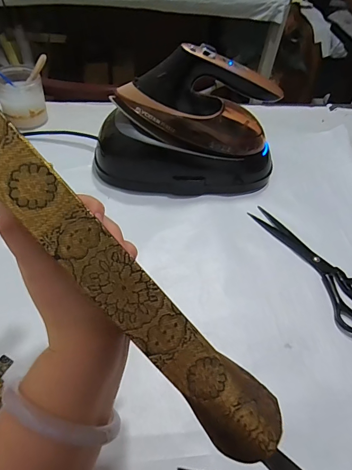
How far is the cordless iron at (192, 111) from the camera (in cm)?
52.1
